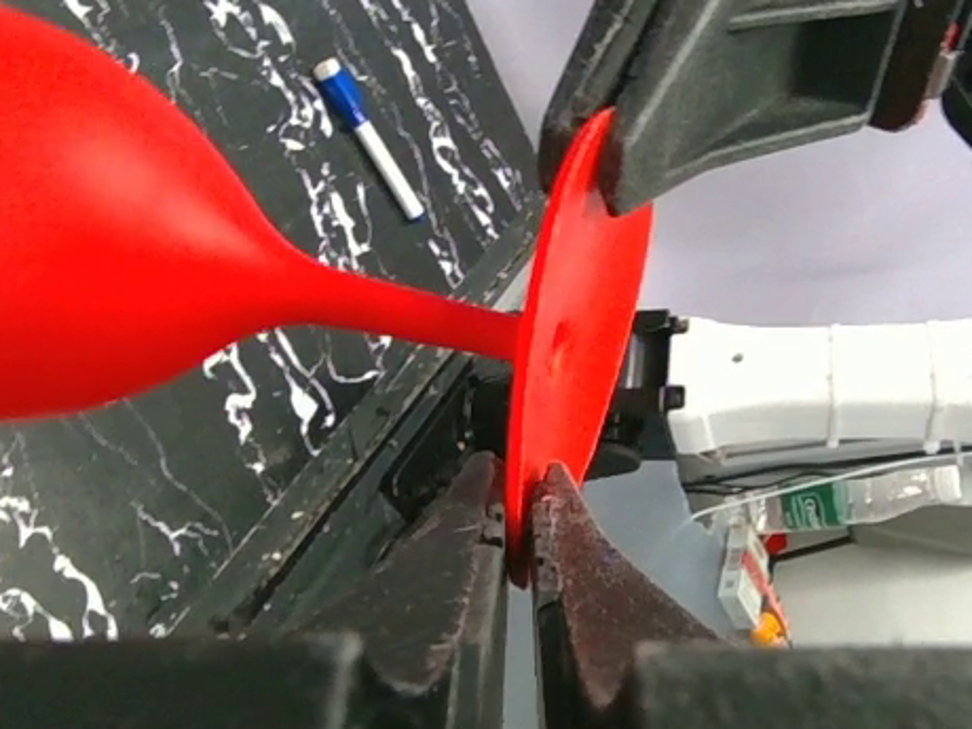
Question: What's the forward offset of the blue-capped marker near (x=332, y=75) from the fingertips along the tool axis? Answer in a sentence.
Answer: Along the gripper's pointing direction, the blue-capped marker near (x=332, y=75) lies ahead of the fingertips by 379 mm.

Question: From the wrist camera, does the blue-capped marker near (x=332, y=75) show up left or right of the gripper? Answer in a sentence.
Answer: To center on the blue-capped marker near (x=332, y=75), the arm must translate left.

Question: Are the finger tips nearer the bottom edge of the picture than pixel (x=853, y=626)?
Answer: No.

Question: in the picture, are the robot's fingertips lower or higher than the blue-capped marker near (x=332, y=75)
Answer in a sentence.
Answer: In the picture, the robot's fingertips appear lower than the blue-capped marker near (x=332, y=75).

